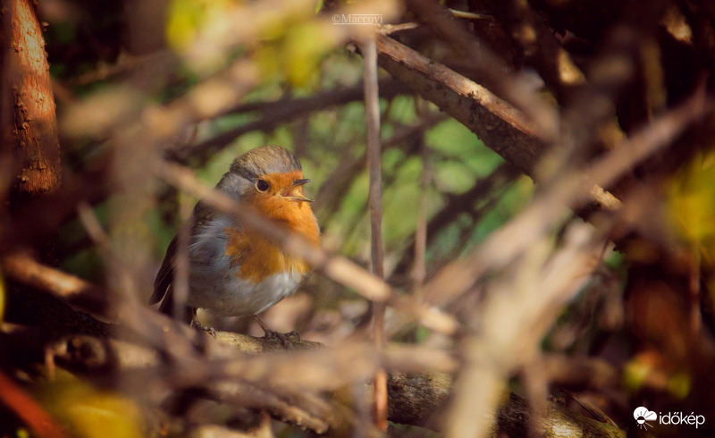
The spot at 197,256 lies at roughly 0.37 meters from the camera.
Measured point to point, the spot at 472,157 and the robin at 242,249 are 0.16 meters apart.
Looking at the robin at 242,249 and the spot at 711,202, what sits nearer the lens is the spot at 711,202.
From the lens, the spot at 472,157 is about 0.44 meters away.
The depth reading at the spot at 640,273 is 0.36 meters.
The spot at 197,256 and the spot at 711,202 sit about 0.25 meters from each other.
